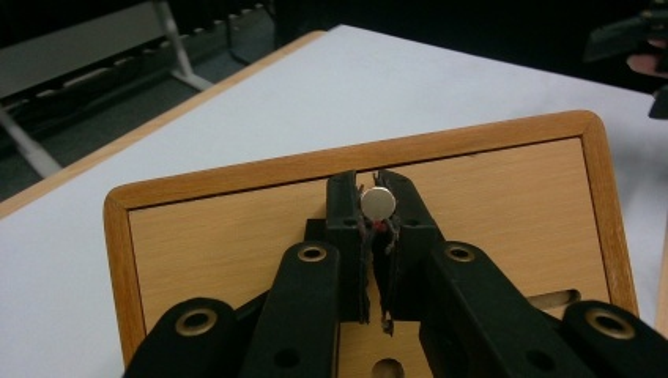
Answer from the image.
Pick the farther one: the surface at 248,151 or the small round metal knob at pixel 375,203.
The surface at 248,151
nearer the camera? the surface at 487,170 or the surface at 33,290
The surface at 487,170
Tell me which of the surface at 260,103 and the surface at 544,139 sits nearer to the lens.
The surface at 544,139
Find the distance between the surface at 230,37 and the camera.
219.8 centimeters
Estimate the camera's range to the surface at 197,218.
11.9 centimeters
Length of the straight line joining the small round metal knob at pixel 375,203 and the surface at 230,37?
243.0 centimeters
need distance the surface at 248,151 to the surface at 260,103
10.1 centimeters
